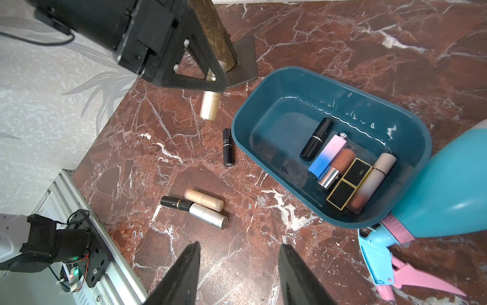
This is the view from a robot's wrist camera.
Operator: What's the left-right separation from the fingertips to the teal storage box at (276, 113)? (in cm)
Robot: right: 7.7
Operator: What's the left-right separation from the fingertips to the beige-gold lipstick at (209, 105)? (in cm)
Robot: left: 3.6
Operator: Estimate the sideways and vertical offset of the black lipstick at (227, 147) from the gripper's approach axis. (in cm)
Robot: left: 2.3 / down: 5.8
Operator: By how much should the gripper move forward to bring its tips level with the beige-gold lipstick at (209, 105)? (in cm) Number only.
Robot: 14.8
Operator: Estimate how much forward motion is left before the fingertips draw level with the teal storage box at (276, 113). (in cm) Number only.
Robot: 28.5
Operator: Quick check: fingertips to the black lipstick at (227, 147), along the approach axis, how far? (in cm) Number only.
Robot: 25.7
